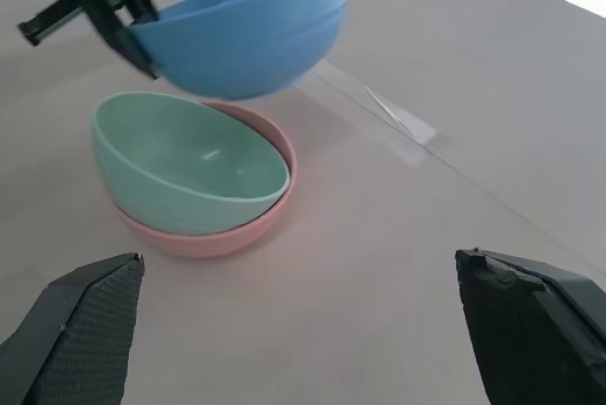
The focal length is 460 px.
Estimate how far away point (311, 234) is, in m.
0.348
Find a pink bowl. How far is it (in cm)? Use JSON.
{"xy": [215, 244], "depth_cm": 29.6}
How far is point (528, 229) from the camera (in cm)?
36.2
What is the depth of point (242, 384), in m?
0.278
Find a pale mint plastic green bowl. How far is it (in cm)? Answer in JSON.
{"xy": [184, 167], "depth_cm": 35.4}
